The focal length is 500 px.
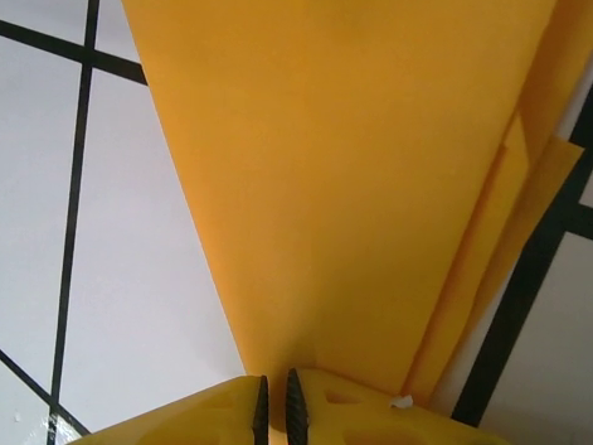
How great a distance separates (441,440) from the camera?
0.218 ft

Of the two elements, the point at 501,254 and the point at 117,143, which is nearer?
the point at 501,254

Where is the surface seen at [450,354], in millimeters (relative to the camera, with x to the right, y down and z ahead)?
(24, 20, 78)

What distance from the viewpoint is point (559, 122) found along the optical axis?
6.6 cm

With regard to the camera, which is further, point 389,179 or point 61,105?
point 61,105

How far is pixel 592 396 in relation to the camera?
0.069 m

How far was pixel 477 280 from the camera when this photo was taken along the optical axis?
0.242 ft

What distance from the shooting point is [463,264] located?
0.246 ft

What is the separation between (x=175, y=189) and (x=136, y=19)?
0.116 ft

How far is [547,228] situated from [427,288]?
0.019 meters

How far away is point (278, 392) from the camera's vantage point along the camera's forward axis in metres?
0.097

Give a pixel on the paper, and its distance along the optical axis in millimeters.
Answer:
[372,135], 77 millimeters

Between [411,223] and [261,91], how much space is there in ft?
0.112

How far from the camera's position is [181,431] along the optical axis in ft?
0.226

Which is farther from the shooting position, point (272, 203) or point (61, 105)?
point (61, 105)

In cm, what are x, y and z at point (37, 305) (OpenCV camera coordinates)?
(-7.5, 2.4, 13.9)

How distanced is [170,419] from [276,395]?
0.031 m

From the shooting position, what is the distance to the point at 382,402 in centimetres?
7.7
